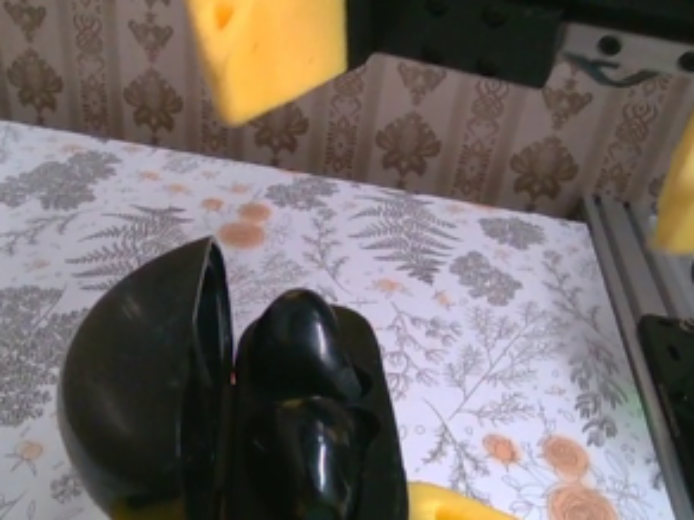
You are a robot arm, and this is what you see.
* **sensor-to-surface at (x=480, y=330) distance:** 48.5 cm
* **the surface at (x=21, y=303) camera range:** 44.3 cm
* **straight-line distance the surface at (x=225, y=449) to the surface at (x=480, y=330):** 42.6 cm
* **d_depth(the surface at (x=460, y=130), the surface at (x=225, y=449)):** 60.5 cm
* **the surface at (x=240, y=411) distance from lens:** 8.0 cm
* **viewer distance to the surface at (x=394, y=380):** 42.8 cm
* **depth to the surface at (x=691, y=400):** 42.7 cm
